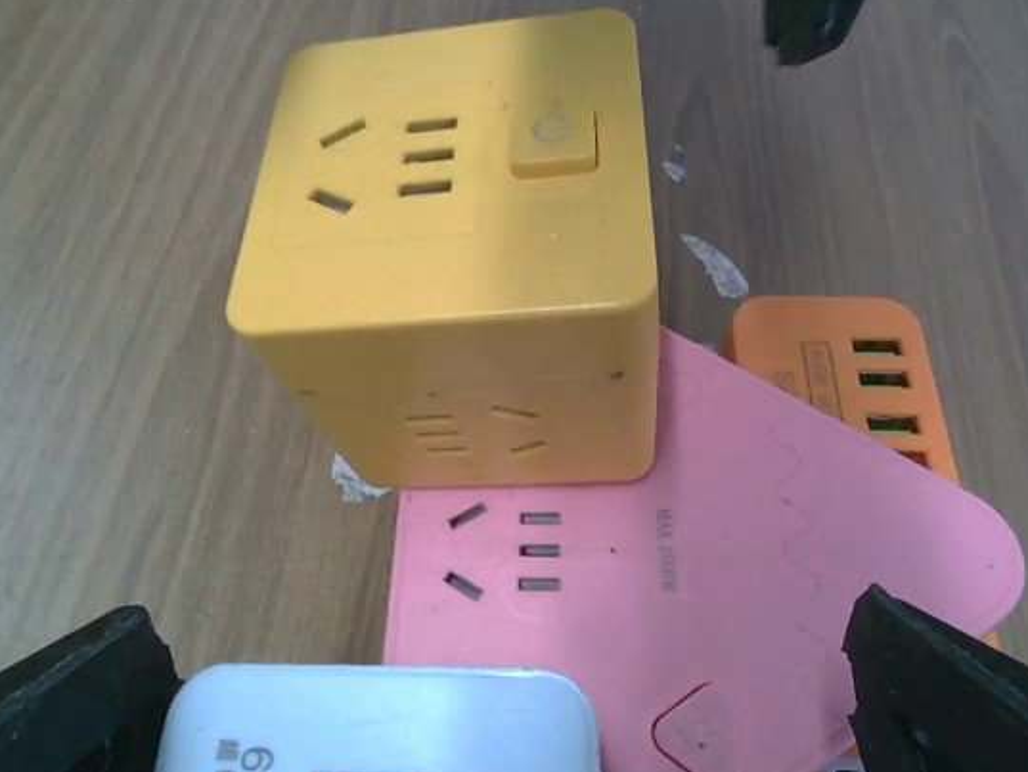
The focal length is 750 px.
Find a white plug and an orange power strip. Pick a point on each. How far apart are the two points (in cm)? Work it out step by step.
White plug: pixel (293, 755), depth ≈ 8.3 cm
Orange power strip: pixel (850, 357), depth ≈ 18.8 cm
Offset in the image plane ≈ 12.1 cm
Depth offset = 18.8 − 8.3 = 10.5 cm
Straight-line distance = √(offset in the image plane² + depth offset²) = √(12.1² + 10.5²) = 16.0 cm
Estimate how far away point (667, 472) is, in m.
0.146
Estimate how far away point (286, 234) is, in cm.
10.7
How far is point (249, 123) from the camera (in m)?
0.213
